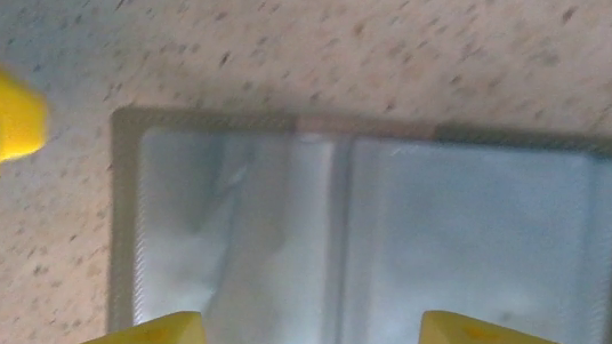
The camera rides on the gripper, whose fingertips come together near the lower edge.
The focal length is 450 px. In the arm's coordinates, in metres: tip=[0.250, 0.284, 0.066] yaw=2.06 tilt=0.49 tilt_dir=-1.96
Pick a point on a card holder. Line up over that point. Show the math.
Card holder: at (371, 265)
Going straight down, the gripper lands at: (358, 267)
Gap right in the image: about 0.004 m
Gap up in the image: about 0.000 m
Image right, in the arm's axes = (cos(yaw), sin(yaw)) = (cos(2.06), sin(2.06)) = (-0.470, 0.883)
Image up, in the arm's axes = (-sin(yaw), cos(yaw)) = (-0.883, -0.470)
Move = gap right * image right + gap up * image up = 0.004 * (-0.470, 0.883) + 0.000 * (-0.883, -0.470) = (-0.002, 0.004) m
Goal = tip + move = (0.250, 0.284) + (-0.002, 0.004) = (0.248, 0.288) m
Distance to move = sqrt((-0.002)^2 + 0.004^2) = 0.004 m
Already lined up (within 0.02 m)? 0.004 < 0.02, so yes
